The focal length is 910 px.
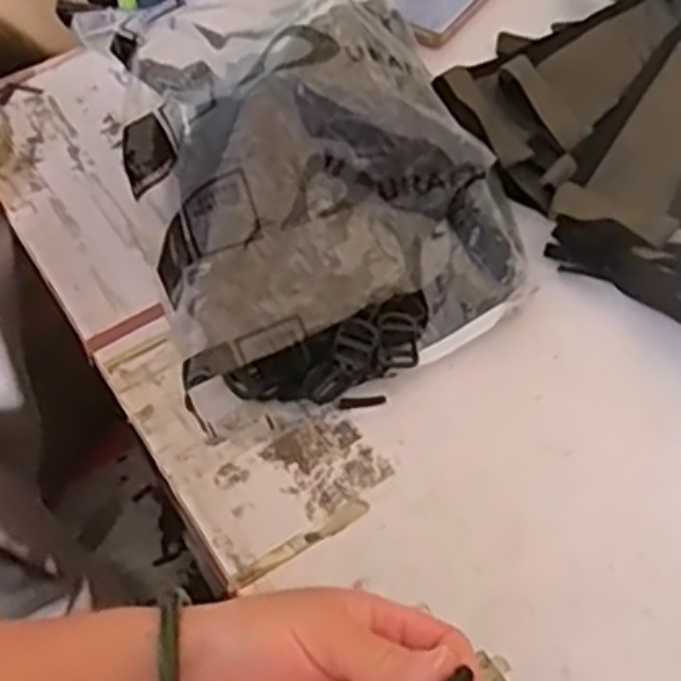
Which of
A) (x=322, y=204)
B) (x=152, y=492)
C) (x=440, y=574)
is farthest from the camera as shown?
(x=152, y=492)

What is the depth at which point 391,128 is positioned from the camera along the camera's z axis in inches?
24.29

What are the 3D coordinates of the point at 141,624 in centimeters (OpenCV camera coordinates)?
(-8.0, 11.4, 36.7)

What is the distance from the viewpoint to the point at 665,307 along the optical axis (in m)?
0.581

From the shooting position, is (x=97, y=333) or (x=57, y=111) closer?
(x=97, y=333)

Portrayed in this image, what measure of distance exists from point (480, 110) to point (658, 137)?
0.121 meters

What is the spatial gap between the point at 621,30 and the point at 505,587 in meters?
0.406

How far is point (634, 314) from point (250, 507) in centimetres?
27.5

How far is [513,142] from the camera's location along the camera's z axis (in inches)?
24.17

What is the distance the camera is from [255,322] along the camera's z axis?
1.705 ft

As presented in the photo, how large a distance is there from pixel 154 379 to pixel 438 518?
0.197 m

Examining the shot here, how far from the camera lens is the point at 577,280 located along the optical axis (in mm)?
599

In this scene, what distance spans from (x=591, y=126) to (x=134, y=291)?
0.329 m

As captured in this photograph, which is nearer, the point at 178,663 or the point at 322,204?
the point at 178,663

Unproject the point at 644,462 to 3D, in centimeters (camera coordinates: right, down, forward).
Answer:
(18.0, 7.3, 53.0)

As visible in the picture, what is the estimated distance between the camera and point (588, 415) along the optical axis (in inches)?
21.61

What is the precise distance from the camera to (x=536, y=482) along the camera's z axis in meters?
0.528

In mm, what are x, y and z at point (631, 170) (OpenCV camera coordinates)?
(193, -113, 598)

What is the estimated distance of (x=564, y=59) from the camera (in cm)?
62.7

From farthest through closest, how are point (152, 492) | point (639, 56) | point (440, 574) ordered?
point (152, 492) → point (639, 56) → point (440, 574)

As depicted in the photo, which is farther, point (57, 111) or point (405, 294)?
point (57, 111)

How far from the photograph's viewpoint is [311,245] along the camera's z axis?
1.792ft

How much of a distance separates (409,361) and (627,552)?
170mm
